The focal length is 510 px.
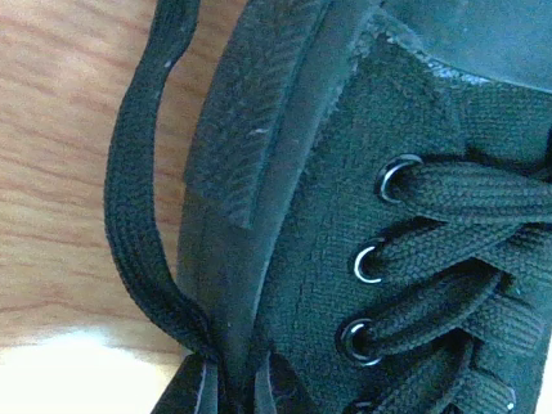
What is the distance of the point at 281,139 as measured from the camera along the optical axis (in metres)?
0.08

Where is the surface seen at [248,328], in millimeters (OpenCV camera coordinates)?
(-4, 19, 81)

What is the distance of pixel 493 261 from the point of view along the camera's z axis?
0.10 meters

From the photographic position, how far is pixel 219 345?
0.09m

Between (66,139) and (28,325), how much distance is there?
39 millimetres

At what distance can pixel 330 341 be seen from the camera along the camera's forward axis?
0.09 m

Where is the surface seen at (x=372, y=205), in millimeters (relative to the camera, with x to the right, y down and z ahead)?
(16, 0, 86)

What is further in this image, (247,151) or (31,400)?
(31,400)

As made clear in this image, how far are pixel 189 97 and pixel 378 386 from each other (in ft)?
0.23

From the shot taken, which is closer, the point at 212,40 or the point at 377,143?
the point at 377,143

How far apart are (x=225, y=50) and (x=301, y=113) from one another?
2.2 cm

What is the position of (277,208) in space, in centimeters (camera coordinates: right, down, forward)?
(0.0, 0.0, 7.7)

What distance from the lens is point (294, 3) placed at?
0.248 ft

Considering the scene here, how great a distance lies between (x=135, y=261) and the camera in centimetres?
8.9

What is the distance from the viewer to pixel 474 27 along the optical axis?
81 mm

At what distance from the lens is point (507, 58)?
0.09 meters

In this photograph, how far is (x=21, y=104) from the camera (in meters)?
0.09

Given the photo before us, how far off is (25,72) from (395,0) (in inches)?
2.57

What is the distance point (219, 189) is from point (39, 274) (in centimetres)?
4.5
